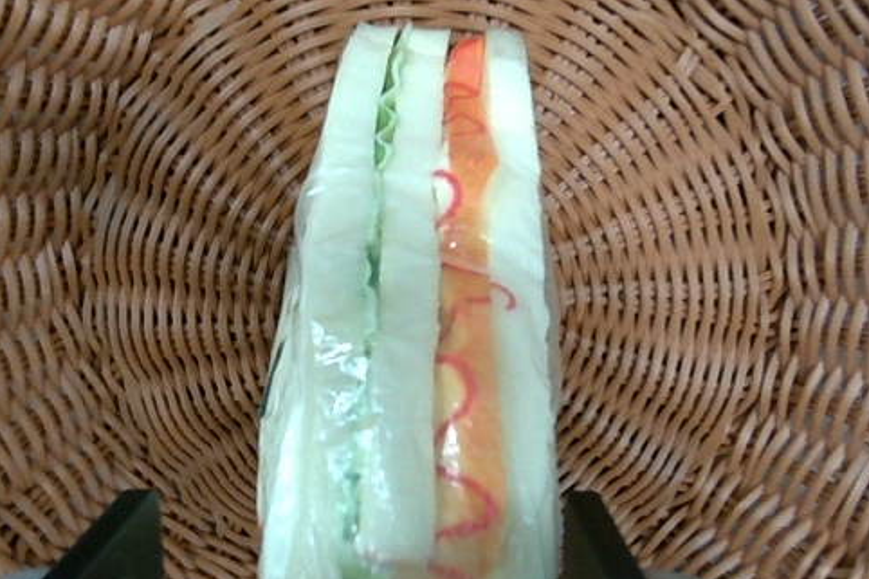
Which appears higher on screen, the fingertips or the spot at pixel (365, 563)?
the fingertips
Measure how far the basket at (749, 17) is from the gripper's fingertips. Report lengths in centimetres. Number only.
16.0
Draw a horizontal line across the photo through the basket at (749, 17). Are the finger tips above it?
no
